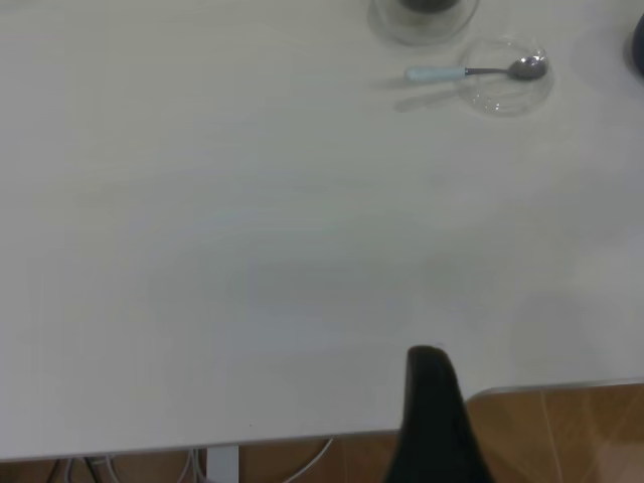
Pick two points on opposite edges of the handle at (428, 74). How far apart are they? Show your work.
True size ≈ 5.7 cm
Edge pixels: (405, 74), (465, 74)
Size in pixels = 465 - 405 = 60 px
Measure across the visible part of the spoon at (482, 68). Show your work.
True size ≈ 13.3 cm
Edge pixels: (405, 70), (547, 67)
Size in pixels = √((547 - 405)² + (70 - 67)²) = 142 px
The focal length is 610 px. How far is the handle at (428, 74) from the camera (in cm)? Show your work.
Distance = focal length · true size / size in pixels = 610 · 5.7 / 60 = 58.0 cm
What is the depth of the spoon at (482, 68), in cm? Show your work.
Distance = focal length · true size / size in pixels = 610 · 13.3 / 142 = 57.1 cm
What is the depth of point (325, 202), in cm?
53.0
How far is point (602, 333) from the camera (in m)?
0.481
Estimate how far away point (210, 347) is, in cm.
47.7
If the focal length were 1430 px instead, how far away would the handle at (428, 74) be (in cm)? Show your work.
Distance = focal length · true size / size in pixels = 1430 · 5.7 / 60 = 135.8 cm
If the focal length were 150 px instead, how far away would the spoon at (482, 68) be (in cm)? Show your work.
Distance = focal length · true size / size in pixels = 150 · 13.3 / 142 = 14.0 cm
